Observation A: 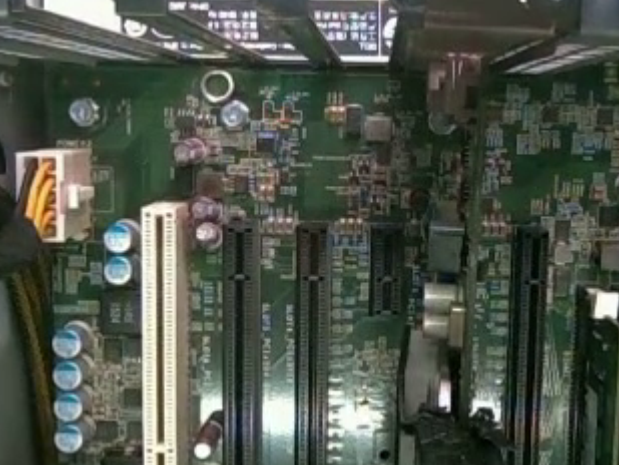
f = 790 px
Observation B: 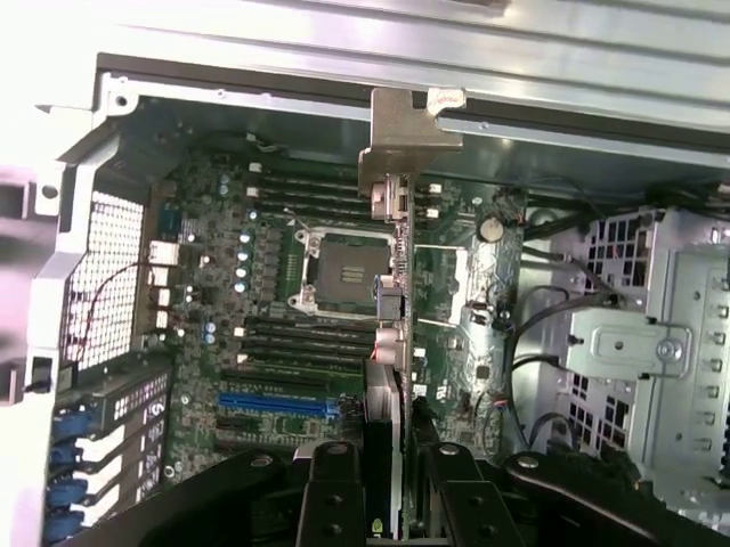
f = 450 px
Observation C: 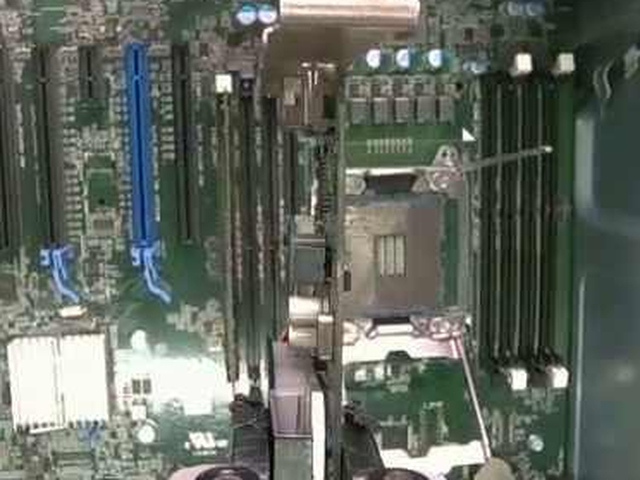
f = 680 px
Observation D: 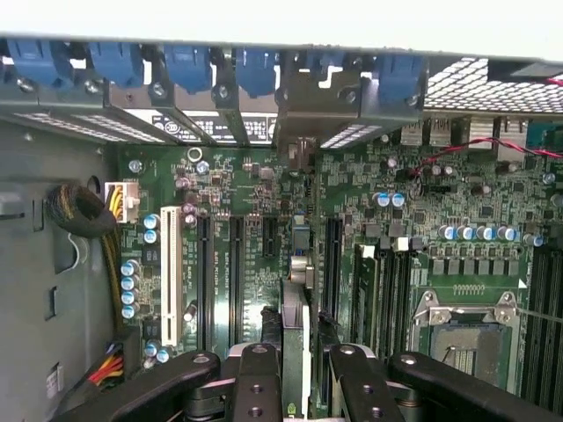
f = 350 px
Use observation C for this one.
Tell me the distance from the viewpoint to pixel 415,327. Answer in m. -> ~0.330 meters
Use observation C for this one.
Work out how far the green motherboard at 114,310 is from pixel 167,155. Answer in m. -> ~0.077 meters
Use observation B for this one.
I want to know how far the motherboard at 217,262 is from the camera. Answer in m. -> ~0.378 meters
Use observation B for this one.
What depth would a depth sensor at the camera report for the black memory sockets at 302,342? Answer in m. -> ~0.380 meters
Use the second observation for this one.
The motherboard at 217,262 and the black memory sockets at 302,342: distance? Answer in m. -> ~0.099 meters
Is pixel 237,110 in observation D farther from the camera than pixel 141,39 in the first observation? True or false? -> false
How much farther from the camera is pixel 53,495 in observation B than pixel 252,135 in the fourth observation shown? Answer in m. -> 0.074 meters
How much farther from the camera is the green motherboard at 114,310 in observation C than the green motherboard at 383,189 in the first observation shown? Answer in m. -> 0.088 meters
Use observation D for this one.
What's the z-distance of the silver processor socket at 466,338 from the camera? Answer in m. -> ~0.234 meters
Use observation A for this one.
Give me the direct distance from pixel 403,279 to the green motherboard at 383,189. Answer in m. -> ~0.027 meters
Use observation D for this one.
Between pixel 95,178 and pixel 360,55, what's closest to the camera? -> pixel 360,55
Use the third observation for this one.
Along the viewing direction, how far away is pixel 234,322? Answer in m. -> ~0.318 meters
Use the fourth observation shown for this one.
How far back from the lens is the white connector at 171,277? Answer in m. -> ~0.211 meters
